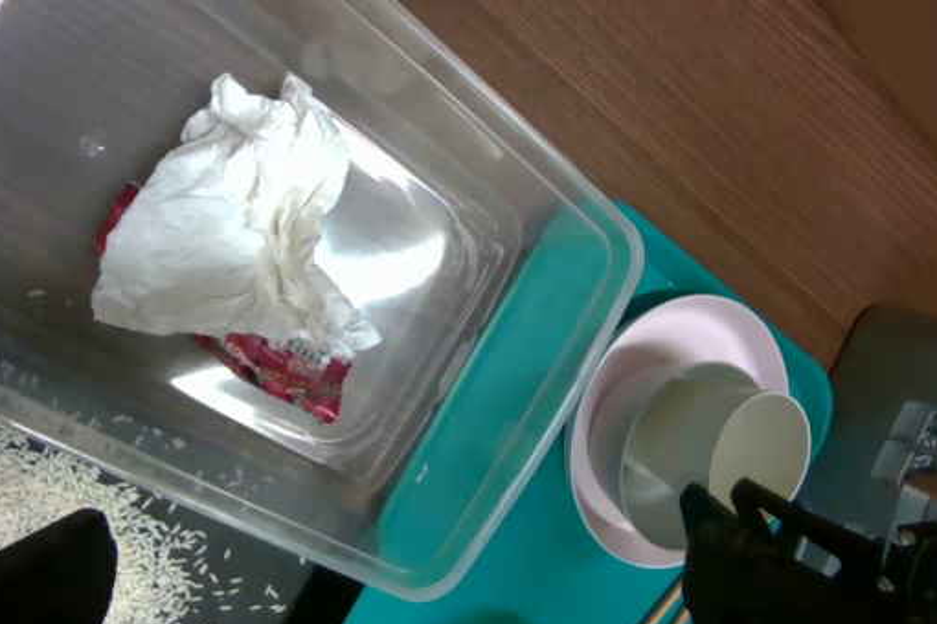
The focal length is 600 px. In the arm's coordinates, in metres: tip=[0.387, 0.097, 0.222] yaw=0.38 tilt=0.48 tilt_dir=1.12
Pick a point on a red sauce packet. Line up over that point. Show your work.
Red sauce packet: pixel (296, 375)
Spot straight below the gripper: (251, 350)
Error right in the image: about 0.020 m
Error up in the image: about -0.014 m
Image right, in the arm's axes = (cos(yaw), sin(yaw)) = (cos(0.38), sin(0.38)) = (0.929, 0.371)
Image up, in the arm's axes = (-sin(yaw), cos(yaw)) = (-0.371, 0.929)
Move = error right * image right + error up * image up = 0.020 * (0.929, 0.371) + (-0.014) * (-0.371, 0.929) = (0.024, -0.006) m
Target = tip + move = (0.387, 0.097) + (0.024, -0.006) = (0.411, 0.091) m
Length of the move = sqrt(0.024^2 + (-0.006)^2) = 0.025 m
Already lined up (within 0.02 m)? 0.025 >= 0.02, so no
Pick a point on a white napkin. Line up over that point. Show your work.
White napkin: pixel (210, 272)
Spot straight below the gripper: (251, 350)
Error right in the image: about -0.017 m
Error up in the image: about 0.035 m
Image right, in the arm's axes = (cos(yaw), sin(yaw)) = (cos(0.38), sin(0.38)) = (0.929, 0.371)
Image up, in the arm's axes = (-sin(yaw), cos(yaw)) = (-0.371, 0.929)
Move = error right * image right + error up * image up = -0.017 * (0.929, 0.371) + 0.035 * (-0.371, 0.929) = (-0.029, 0.026) m
Target = tip + move = (0.387, 0.097) + (-0.029, 0.026) = (0.358, 0.123) m
Length of the move = sqrt((-0.029)^2 + 0.026^2) = 0.039 m
Already lined up (within 0.02 m)? 0.039 >= 0.02, so no
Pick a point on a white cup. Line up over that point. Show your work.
White cup: pixel (721, 432)
Spot straight below the gripper: (251, 350)
Error right in the image: about 0.227 m
Error up in the image: about -0.046 m
Image right, in the arm's axes = (cos(yaw), sin(yaw)) = (cos(0.38), sin(0.38)) = (0.929, 0.371)
Image up, in the arm's axes = (-sin(yaw), cos(yaw)) = (-0.371, 0.929)
Move = error right * image right + error up * image up = 0.227 * (0.929, 0.371) + (-0.046) * (-0.371, 0.929) = (0.228, 0.041) m
Target = tip + move = (0.387, 0.097) + (0.228, 0.041) = (0.615, 0.138) m
Length of the move = sqrt(0.228^2 + 0.041^2) = 0.232 m
Already lined up (within 0.02 m)? 0.232 >= 0.02, so no
